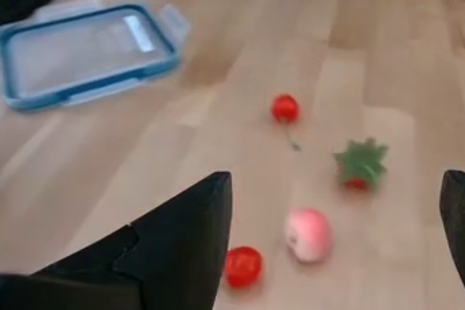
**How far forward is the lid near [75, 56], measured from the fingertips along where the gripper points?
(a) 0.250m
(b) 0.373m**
b

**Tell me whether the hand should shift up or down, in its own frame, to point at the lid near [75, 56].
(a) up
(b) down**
b

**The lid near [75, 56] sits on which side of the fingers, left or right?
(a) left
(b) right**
a

